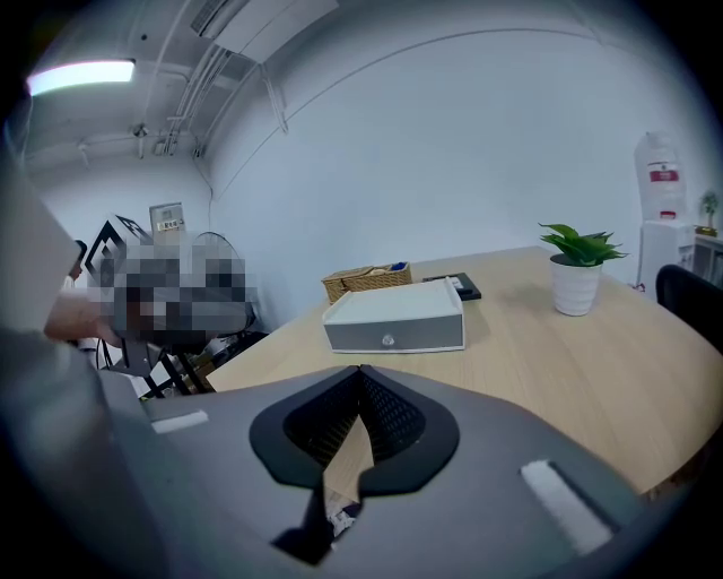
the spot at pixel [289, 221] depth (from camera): 128 centimeters
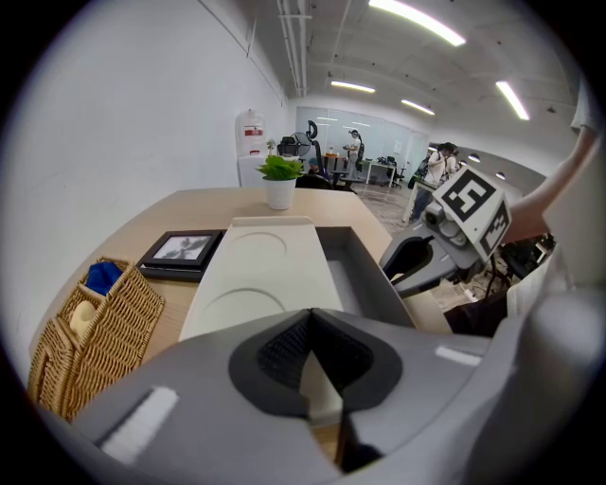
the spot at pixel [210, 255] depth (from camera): 25 centimeters
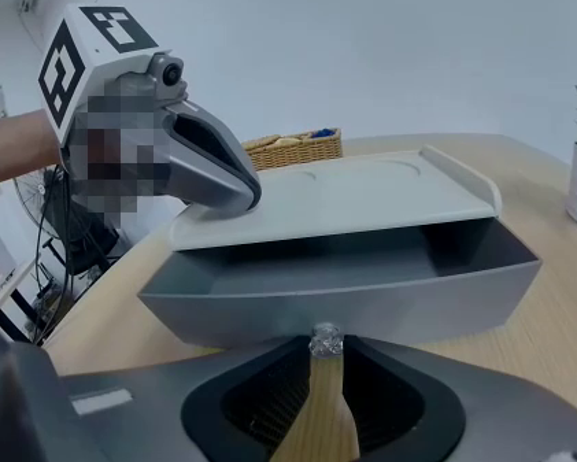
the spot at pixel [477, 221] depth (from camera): 11 centimeters
